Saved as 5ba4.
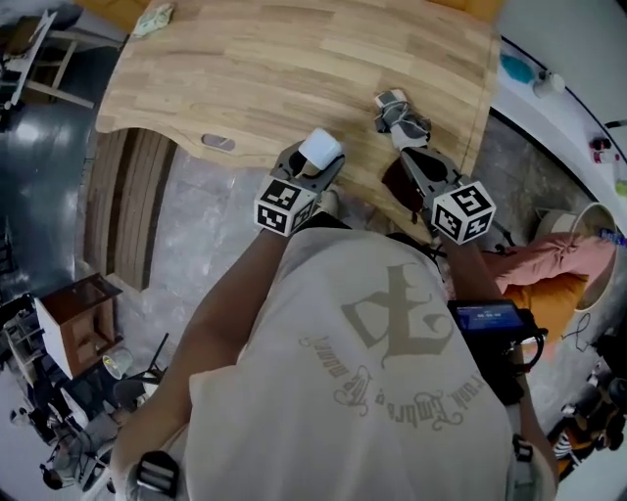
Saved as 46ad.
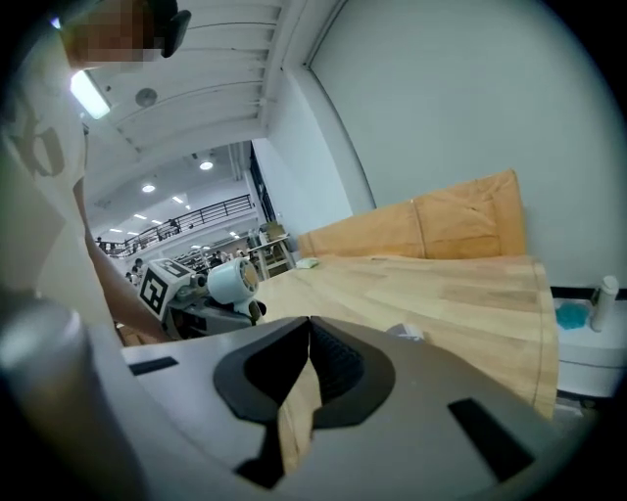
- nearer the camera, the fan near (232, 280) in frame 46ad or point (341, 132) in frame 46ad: The fan near (232, 280) in frame 46ad.
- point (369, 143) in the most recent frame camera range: 898 millimetres.
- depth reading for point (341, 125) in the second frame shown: 1015 millimetres.
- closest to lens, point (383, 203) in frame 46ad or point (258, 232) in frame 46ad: Point (383, 203) in frame 46ad.
